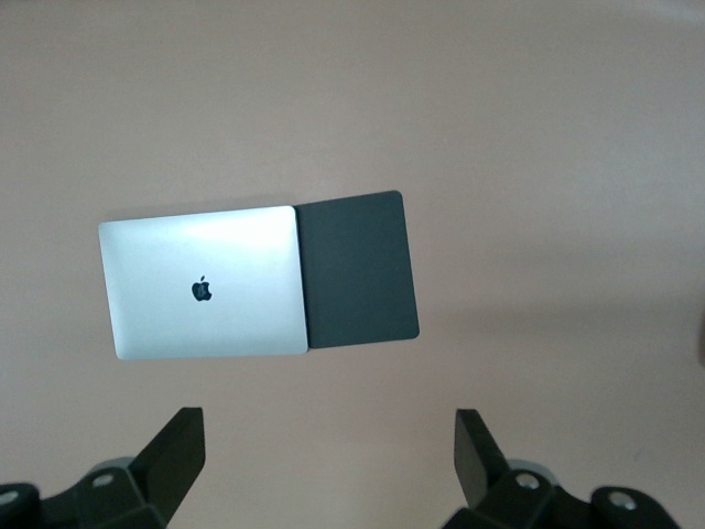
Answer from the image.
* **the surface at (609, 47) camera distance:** 53.4 cm
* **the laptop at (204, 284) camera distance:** 61.9 cm
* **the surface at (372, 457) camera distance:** 62.9 cm
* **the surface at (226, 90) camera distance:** 59.4 cm
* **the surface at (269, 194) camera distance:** 60.3 cm
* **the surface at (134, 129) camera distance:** 61.5 cm
